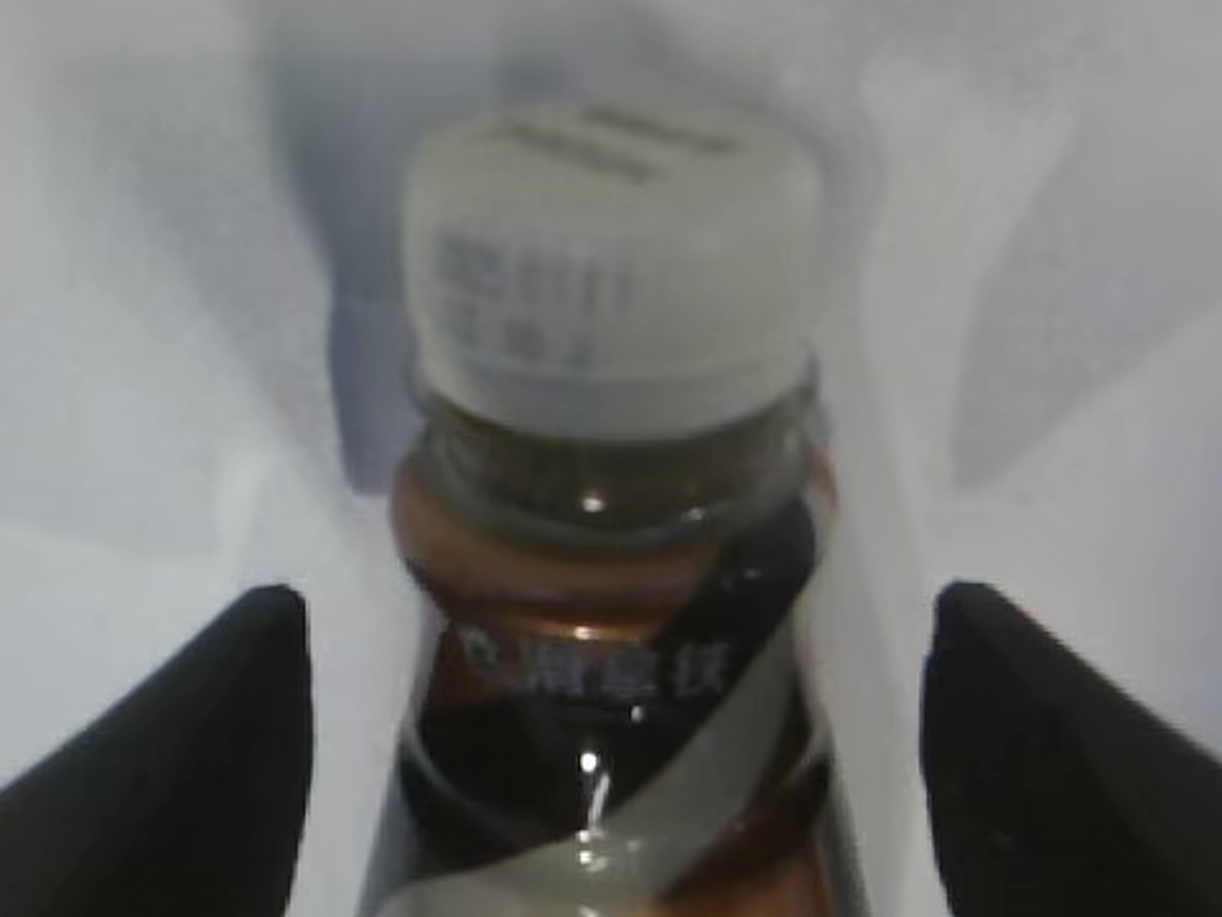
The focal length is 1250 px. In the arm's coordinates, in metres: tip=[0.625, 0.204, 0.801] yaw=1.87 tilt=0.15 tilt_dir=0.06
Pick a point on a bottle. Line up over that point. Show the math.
Bottle: at (612, 770)
Spot straight below the gripper: (620, 676)
Offset right in the picture ~ 0.000 m
Offset up in the picture ~ 0.010 m (measured parallel to the ground, though from here the point appears below the landing spot)
Picture right, in the arm's axes = (cos(yaw), sin(yaw)) = (cos(1.87), sin(1.87)) = (-0.295, 0.956)
Picture up, in the arm's axes = (-sin(yaw), cos(yaw)) = (-0.956, -0.295)
Move = offset right * picture right + offset up * picture up = 0.000 * (-0.295, 0.956) + 0.010 * (-0.956, -0.295) = (-0.010, -0.003) m
Target = tip + move = (0.625, 0.204) + (-0.010, -0.003) = (0.615, 0.201) m
Distance to move = sqrt((-0.010)**2 + (-0.003)**2) = 0.010 m
Lined up before moving (within 0.02 m)? 0.010 < 0.02, so yes
